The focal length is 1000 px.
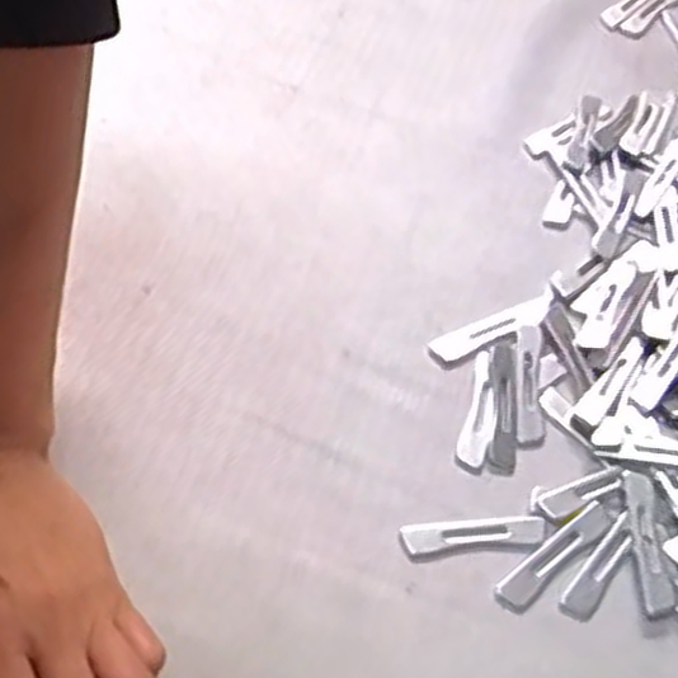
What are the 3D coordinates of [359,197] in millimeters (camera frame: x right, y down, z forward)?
(10, -68, 488)

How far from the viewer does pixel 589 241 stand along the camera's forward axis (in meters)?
0.487

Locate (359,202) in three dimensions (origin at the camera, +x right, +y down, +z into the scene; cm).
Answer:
(1.0, -6.5, 48.6)

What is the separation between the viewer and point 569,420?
42.7 centimetres

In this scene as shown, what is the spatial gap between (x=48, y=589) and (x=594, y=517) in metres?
0.215

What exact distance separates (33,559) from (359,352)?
17.8cm

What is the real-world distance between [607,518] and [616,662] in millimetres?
57

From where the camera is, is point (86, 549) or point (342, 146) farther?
point (342, 146)

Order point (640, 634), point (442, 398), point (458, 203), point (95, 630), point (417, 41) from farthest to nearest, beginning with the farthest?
point (417, 41), point (458, 203), point (442, 398), point (640, 634), point (95, 630)

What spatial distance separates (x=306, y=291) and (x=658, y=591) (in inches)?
7.53

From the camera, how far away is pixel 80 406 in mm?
394

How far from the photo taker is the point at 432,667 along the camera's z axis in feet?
1.174

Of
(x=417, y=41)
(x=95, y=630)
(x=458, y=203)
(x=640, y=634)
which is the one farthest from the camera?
(x=417, y=41)

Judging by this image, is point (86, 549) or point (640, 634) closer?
point (86, 549)

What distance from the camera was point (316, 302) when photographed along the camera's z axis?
17.70 inches

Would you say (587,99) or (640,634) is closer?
(640,634)

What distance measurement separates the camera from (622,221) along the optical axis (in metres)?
0.495

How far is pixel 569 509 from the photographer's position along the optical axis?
1.318ft

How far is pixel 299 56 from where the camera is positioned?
538mm

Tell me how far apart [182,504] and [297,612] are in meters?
0.062

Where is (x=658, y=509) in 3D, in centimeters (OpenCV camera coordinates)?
(12.6, 6.8, 40.4)

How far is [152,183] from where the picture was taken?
46.9 cm

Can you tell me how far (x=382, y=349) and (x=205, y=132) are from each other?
0.148m
